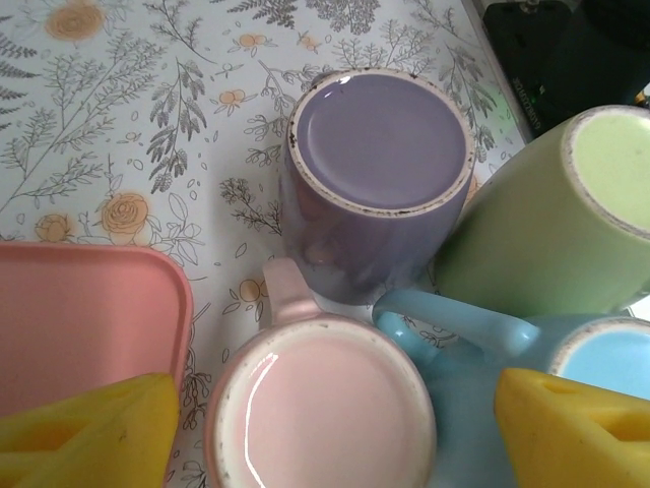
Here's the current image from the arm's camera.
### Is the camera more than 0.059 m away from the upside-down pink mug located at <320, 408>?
Yes.

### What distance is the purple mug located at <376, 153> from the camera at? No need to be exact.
0.15 m.

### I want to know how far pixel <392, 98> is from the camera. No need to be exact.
0.16 m.

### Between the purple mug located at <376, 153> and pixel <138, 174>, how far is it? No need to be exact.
0.16 m.

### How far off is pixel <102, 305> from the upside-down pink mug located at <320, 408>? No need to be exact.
0.16 m.

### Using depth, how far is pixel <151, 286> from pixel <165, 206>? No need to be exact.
0.05 m.

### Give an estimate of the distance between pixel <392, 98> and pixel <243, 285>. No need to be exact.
0.12 m.

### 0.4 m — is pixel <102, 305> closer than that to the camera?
Yes.

